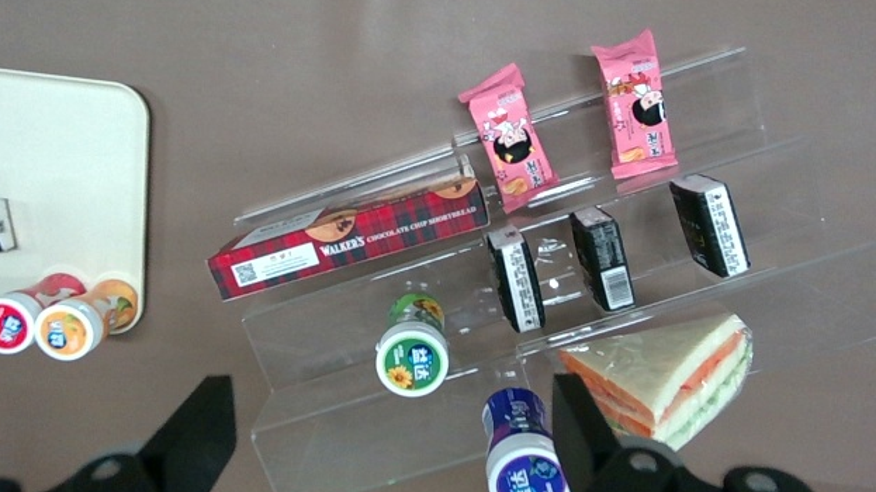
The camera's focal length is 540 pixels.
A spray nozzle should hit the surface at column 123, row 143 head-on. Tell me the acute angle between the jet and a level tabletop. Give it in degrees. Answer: 89
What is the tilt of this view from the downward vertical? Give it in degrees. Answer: 15
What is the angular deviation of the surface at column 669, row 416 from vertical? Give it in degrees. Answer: 44
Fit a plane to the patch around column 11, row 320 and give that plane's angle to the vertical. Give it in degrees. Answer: 88
